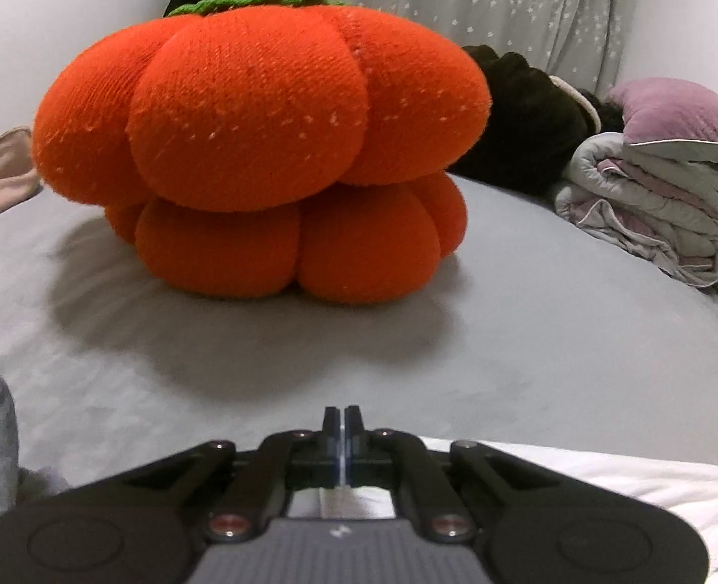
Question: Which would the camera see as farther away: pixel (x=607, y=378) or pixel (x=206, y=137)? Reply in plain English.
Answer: That would be pixel (x=607, y=378).

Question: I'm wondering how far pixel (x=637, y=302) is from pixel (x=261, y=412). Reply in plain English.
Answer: Around 52.2 cm, point to point.

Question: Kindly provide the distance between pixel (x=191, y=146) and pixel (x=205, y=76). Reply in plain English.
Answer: Around 3.2 cm, point to point.

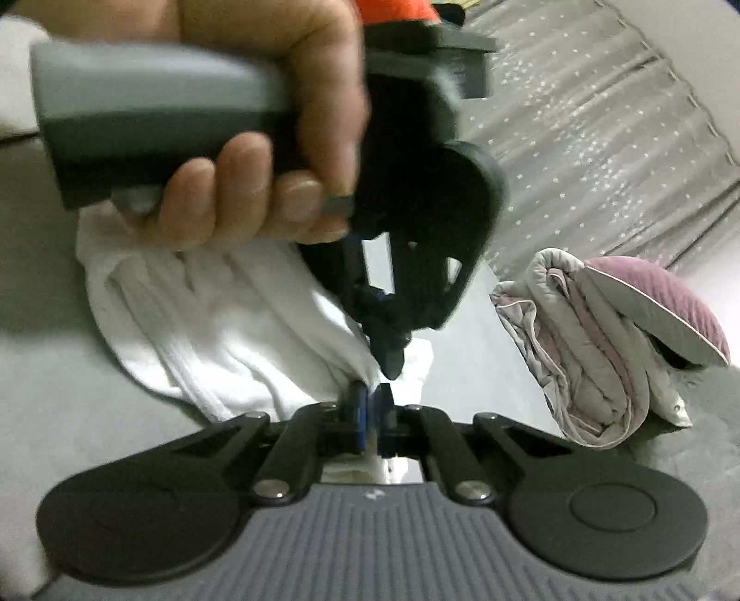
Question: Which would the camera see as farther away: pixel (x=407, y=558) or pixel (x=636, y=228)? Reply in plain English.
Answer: That would be pixel (x=636, y=228).

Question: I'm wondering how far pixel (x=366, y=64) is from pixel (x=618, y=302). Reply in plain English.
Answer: Around 73.4 cm, point to point.

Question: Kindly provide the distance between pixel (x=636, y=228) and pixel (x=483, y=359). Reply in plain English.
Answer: Around 221.6 cm, point to point.

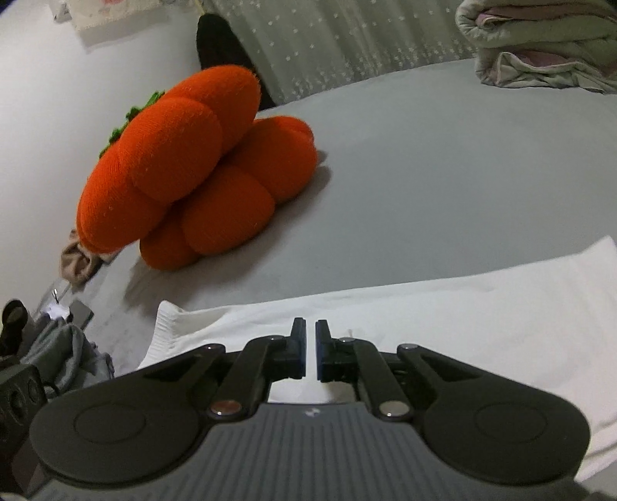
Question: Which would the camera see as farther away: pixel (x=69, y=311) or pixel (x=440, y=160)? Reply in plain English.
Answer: That would be pixel (x=69, y=311).

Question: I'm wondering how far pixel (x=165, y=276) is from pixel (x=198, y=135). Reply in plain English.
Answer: Around 24.2 cm, point to point.

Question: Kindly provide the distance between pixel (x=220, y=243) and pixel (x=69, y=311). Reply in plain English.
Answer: Around 51.0 cm, point to point.

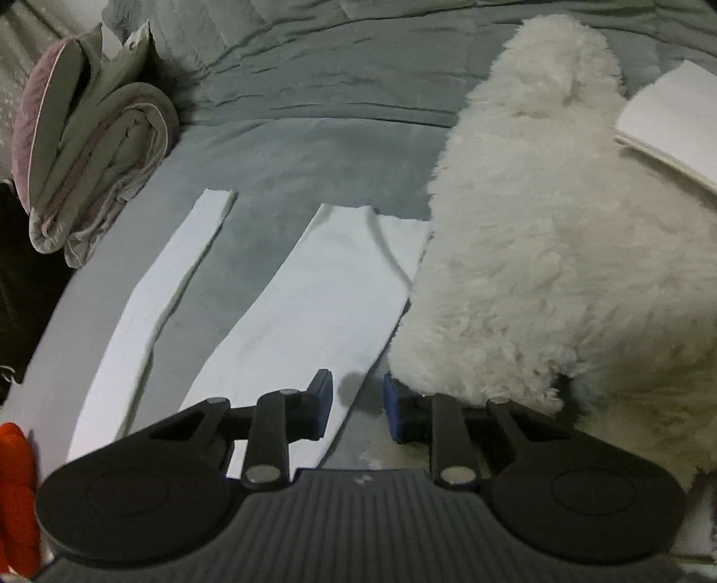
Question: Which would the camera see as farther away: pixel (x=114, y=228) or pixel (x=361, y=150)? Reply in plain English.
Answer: That would be pixel (x=114, y=228).

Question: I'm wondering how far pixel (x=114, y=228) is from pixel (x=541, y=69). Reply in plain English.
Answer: Around 79.9 cm, point to point.

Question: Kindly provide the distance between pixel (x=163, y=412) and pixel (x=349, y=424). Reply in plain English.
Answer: Around 17.1 cm, point to point.

